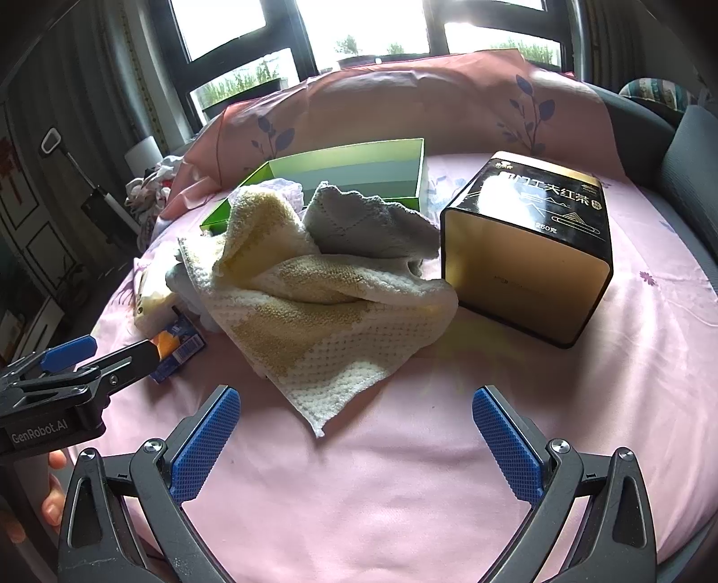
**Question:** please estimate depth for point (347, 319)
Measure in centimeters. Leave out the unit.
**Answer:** 20.4

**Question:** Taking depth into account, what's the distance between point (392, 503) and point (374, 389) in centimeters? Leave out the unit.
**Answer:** 8.3

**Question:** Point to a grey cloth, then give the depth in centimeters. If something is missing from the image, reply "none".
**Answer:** (364, 224), 20.2 cm

